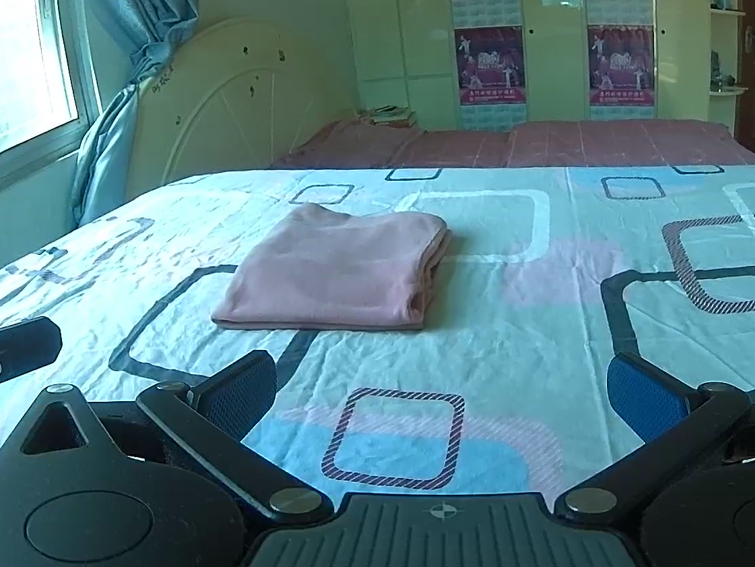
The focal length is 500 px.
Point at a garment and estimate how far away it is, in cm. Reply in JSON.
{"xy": [337, 271], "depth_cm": 60.5}
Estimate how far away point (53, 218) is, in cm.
101.8
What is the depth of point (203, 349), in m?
0.510
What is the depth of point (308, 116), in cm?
229.2
